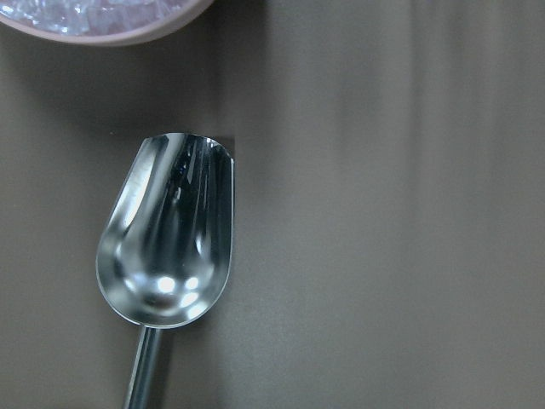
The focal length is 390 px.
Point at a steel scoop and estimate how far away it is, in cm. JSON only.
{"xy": [163, 255], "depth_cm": 29.4}
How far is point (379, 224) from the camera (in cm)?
33.7
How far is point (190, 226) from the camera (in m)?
0.300
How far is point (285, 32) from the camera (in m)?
0.314
